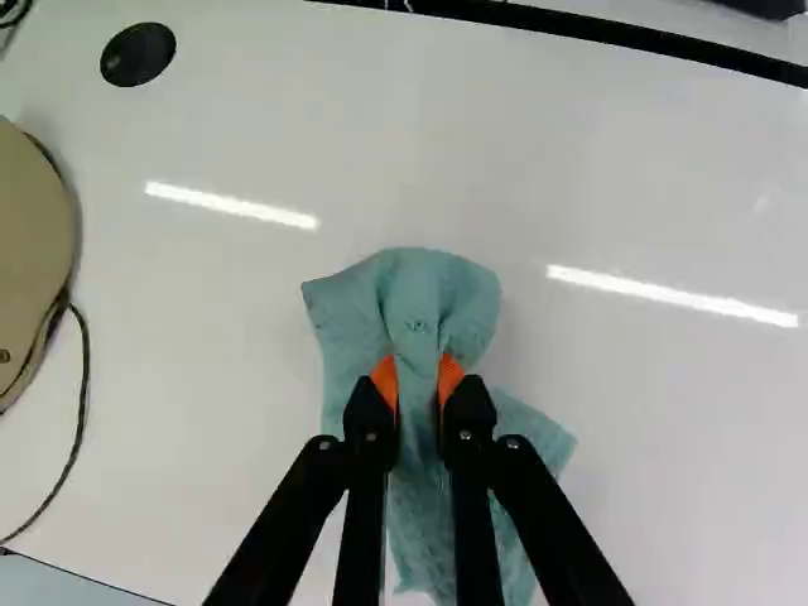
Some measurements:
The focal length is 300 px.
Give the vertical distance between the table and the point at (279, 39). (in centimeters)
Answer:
Around 0.0 cm.
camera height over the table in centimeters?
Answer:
Around 26.7 cm.
